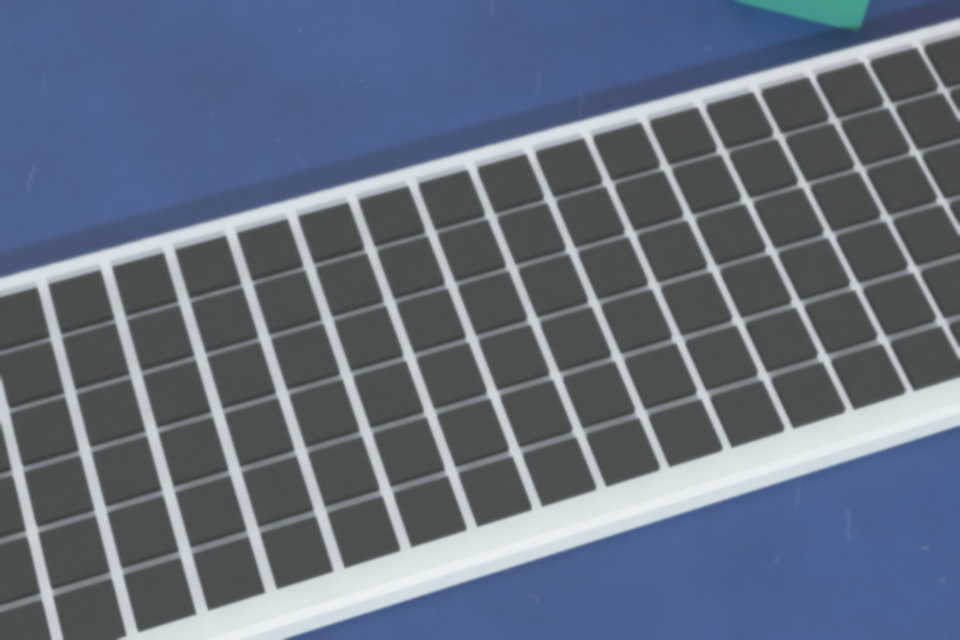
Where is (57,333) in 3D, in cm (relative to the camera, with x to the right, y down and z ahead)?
(-12.3, 0.4, 50.9)

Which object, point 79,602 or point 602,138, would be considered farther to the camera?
point 602,138

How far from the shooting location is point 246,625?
0.47 meters

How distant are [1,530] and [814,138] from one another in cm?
26.9

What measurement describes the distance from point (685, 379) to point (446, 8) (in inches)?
6.46

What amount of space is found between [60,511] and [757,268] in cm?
21.2

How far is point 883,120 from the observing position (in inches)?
21.60

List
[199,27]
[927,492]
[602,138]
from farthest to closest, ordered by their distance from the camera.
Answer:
[199,27] → [602,138] → [927,492]

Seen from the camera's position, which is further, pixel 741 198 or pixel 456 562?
pixel 741 198

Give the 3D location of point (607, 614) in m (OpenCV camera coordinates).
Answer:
(0.035, 0.082, 0.486)

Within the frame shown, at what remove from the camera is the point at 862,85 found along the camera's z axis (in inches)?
21.85

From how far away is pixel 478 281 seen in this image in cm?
51.7

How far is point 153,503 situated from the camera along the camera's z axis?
1.577 ft

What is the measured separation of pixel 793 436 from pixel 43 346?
216 millimetres

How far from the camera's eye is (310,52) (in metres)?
0.58

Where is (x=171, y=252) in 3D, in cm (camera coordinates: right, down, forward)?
(-9.2, -2.0, 52.3)

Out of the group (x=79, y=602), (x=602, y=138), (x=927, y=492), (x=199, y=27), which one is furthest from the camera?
(x=199, y=27)

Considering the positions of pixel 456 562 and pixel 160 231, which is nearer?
pixel 456 562

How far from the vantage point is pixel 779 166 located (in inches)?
21.23

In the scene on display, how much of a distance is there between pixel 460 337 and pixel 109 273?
0.11m

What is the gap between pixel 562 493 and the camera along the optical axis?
0.48m

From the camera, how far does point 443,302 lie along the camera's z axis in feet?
1.68

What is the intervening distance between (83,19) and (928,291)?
0.29 m
